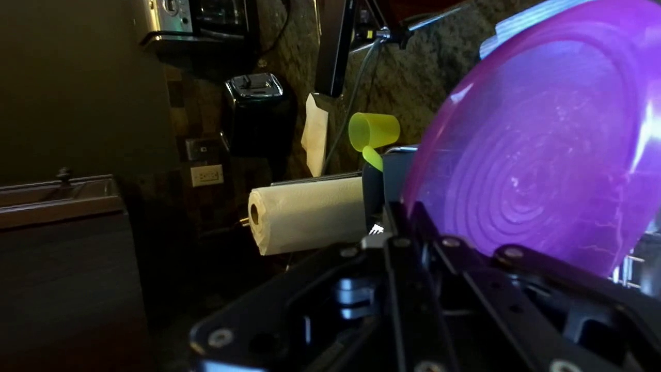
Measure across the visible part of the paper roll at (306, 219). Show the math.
Actual size ≈ 13.2 cm
Endpoints: (303, 183), (310, 248)
Apparent size = √((310 − 303)² + (248 − 183)²) = 65 px
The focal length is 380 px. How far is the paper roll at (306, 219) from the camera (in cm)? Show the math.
Depth = focal length × actual size ÷ apparent size = 380 × 13.2 ÷ 65 = 77.2 cm
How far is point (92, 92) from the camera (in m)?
1.318
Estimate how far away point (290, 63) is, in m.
1.167
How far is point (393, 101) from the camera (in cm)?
76.5
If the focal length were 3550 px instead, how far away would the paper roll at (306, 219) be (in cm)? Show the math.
Depth = focal length × actual size ÷ apparent size = 3550 × 13.2 ÷ 65 = 720.9 cm
